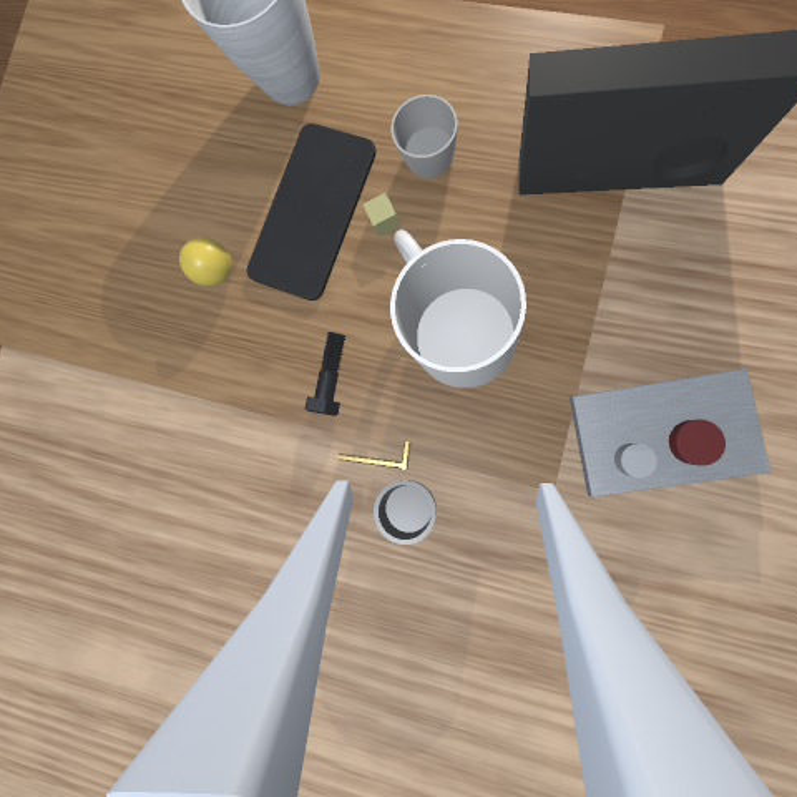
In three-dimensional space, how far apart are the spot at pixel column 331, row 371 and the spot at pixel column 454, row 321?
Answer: around 11 cm
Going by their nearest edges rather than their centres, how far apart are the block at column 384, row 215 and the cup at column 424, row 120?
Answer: around 3 cm
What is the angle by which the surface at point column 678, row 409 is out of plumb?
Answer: around 90 degrees
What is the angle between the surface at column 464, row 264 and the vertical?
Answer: around 0 degrees
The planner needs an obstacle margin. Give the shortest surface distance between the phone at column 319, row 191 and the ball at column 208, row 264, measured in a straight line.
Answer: around 1 cm
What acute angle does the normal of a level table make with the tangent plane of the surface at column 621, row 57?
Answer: around 90 degrees
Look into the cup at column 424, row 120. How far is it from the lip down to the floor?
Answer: around 3 cm
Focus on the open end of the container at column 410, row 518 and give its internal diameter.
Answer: around 4 cm
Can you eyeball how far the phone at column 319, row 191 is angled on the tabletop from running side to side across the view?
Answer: around 69 degrees
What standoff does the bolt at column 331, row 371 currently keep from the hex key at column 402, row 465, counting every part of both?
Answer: around 3 cm
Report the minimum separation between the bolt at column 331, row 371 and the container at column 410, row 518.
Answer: around 7 cm
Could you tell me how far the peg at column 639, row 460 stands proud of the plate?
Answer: around 2 cm
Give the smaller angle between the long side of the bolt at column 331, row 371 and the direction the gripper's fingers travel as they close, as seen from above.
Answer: around 80 degrees
